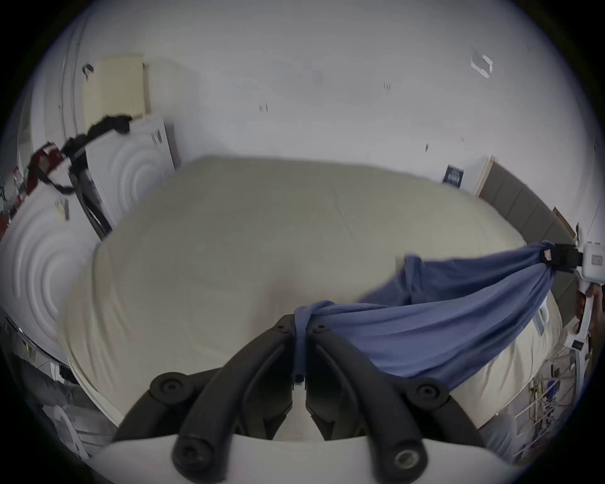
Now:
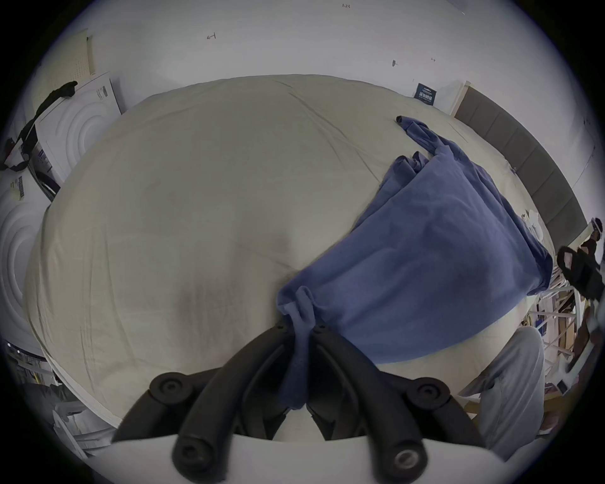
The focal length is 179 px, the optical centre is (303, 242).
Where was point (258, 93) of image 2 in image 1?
[314, 206]
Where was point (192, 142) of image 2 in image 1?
[265, 275]
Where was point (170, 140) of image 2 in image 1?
[242, 261]
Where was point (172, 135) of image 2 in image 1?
[241, 252]
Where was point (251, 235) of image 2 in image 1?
hidden
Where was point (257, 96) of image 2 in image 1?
[313, 212]
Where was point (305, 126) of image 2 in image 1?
[357, 272]
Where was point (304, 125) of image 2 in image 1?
[356, 271]
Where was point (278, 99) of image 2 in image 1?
[332, 222]
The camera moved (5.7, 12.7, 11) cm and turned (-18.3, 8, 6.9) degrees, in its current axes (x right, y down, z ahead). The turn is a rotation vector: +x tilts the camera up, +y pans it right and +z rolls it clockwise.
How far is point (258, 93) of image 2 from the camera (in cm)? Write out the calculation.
Same point in image 1: (314, 206)
Lens distortion: too large to triangulate
Estimated depth ≈ 35.4 cm
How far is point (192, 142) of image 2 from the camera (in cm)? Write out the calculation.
Same point in image 1: (265, 275)
Lens distortion: too large to triangulate
Estimated depth ≈ 21.9 cm
